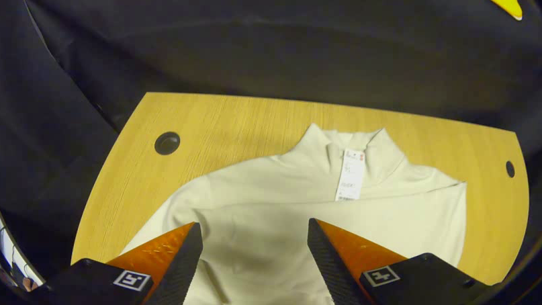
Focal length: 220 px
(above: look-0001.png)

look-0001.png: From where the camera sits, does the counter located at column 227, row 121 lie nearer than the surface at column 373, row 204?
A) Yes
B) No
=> B) No
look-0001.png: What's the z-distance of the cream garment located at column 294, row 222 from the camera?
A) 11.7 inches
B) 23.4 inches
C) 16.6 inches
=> A) 11.7 inches
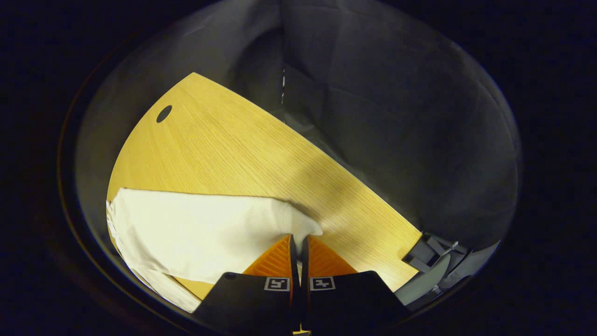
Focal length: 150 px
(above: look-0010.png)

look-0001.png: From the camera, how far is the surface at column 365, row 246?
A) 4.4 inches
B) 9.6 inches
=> A) 4.4 inches
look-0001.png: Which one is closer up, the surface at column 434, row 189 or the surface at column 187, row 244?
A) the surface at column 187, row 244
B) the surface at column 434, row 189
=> A) the surface at column 187, row 244
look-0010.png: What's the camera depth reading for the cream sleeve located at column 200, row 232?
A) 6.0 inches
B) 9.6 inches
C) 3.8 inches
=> A) 6.0 inches
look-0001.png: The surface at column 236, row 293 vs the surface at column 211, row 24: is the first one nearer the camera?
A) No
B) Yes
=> B) Yes
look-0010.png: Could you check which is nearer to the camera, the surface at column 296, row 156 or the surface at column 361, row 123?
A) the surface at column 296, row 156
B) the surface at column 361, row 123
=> A) the surface at column 296, row 156
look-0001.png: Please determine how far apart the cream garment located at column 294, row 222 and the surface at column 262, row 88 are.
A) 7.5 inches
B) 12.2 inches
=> B) 12.2 inches
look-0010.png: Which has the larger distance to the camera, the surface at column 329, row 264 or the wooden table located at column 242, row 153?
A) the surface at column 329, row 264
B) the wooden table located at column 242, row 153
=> B) the wooden table located at column 242, row 153
